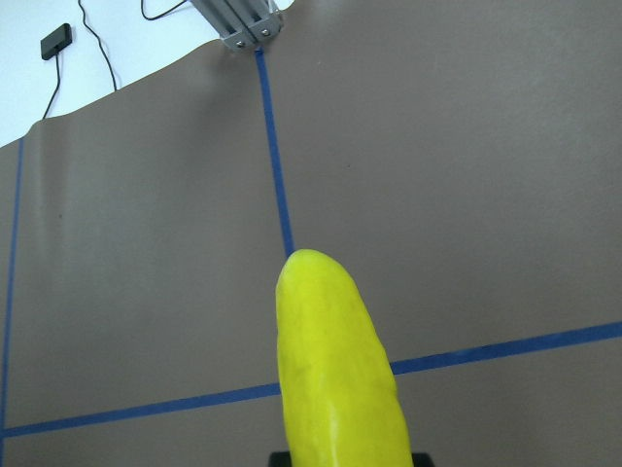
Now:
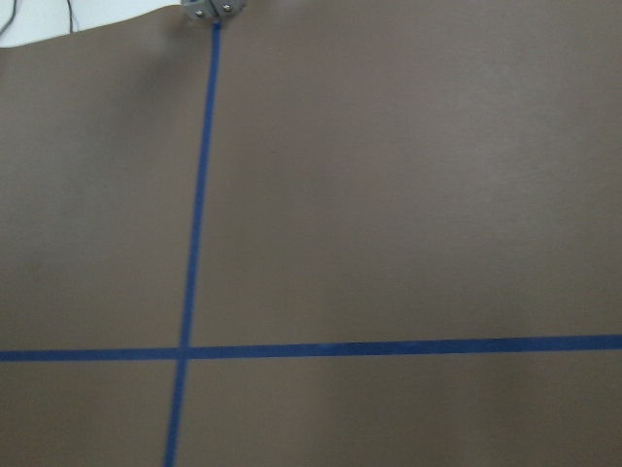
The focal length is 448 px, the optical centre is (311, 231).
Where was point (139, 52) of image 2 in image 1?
[190, 94]
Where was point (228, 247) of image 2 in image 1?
hidden
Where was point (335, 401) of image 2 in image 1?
[485, 409]
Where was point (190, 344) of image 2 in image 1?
hidden
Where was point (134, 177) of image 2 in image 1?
[216, 219]
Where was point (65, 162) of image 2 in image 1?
[146, 218]
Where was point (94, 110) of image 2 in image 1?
[161, 161]
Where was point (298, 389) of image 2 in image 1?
[441, 403]
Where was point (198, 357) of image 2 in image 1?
hidden
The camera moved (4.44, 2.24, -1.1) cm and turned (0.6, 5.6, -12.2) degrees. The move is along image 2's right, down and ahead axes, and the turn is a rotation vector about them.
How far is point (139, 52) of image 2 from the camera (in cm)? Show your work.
Match in image 1: (190, 94)
Lens distortion: small
Corrected for the turn = (190, 94) rotated by (-0.6, -5.6, 12.2) degrees = (175, 68)
Disparity in x = 175 − 139 = 36 px
Pixels from centre = 175 − 311 = -136 px
Depth = (focal length × move right − pixels from centre × move ahead) ÷ disparity = (448 × 4.44 − (-136) × (-1.1)) ÷ 36 = (1989.12 − 149.6) ÷ 36 = 1839.52 ÷ 36 = 51.1 cm
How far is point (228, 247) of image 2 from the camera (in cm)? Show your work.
Match in image 1: hidden, so can't triangulate
Depth ≈ 40.7 cm
